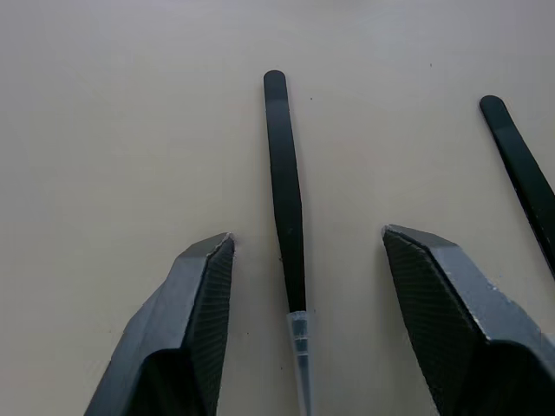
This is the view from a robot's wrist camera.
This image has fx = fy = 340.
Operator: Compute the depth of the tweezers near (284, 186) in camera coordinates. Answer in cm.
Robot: Roughly 11.0 centimeters from the viewpoint.
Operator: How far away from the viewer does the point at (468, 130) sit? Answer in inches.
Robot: It's 4.9 inches away.
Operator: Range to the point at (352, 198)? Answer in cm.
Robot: Its depth is about 10.9 centimeters.
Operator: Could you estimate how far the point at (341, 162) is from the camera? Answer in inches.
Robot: Roughly 4.5 inches.
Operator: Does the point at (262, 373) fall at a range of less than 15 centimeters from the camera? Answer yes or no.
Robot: Yes.
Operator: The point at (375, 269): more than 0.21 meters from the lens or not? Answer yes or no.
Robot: No.
